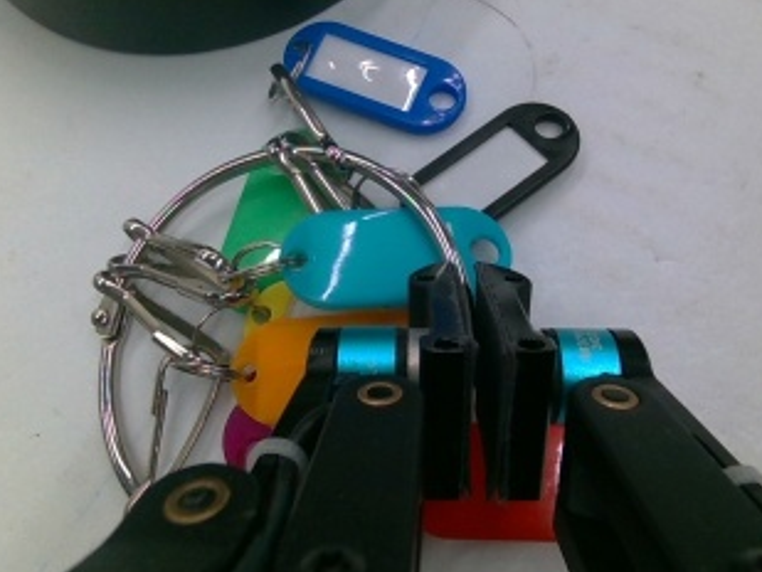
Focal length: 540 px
**Question:** What's the range from the camera to the blue tag @ (358, 70)?
**Answer:** 138 mm

**Question:** How long does the blue tag @ (358, 70) measure from end to end?
**Answer:** 50 mm

